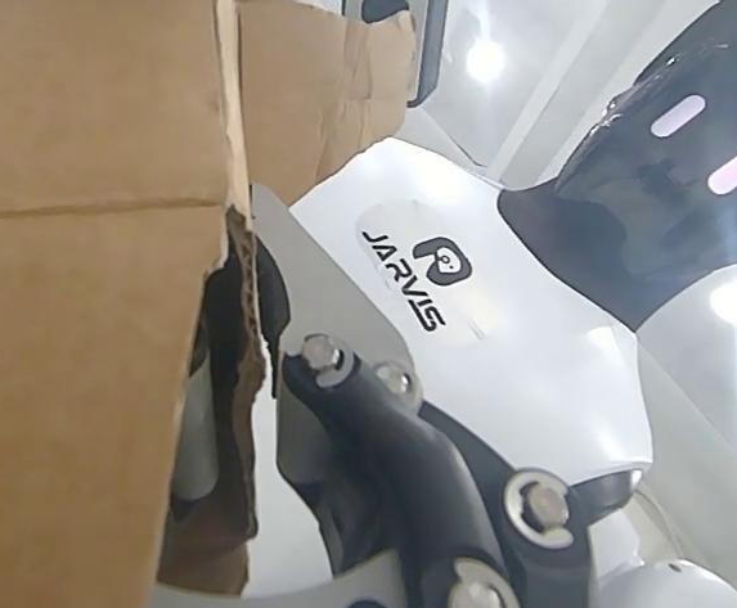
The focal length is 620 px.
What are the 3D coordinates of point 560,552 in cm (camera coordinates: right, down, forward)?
(2.2, 2.8, 8.1)

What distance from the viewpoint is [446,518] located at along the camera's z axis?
0.075 m

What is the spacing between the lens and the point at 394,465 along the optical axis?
8.1cm

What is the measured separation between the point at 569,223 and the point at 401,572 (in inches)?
17.21

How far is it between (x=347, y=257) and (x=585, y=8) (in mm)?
4454

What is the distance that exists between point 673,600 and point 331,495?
37.0 centimetres

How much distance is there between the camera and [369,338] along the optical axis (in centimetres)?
9.7

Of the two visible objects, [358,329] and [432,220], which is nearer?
[358,329]

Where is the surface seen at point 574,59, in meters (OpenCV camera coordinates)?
(1.433, -1.684, 4.341)

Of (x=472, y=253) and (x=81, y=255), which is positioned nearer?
(x=81, y=255)

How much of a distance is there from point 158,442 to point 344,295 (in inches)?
1.77

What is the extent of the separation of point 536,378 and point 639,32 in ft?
14.511

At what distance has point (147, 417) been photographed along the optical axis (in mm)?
68

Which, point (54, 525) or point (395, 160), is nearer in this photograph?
point (54, 525)

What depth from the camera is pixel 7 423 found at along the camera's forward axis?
6.4 cm

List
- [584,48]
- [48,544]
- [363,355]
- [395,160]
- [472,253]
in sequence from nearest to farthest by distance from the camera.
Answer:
[48,544] → [363,355] → [472,253] → [395,160] → [584,48]

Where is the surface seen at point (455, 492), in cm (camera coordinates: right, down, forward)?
(1.0, 2.1, 7.8)

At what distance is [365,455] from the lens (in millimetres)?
84

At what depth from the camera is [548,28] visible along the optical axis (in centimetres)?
438.1

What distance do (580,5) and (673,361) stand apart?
7.884 feet

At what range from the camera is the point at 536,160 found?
4872 mm

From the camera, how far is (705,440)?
173.46 inches

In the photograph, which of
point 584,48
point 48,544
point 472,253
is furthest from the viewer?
point 584,48
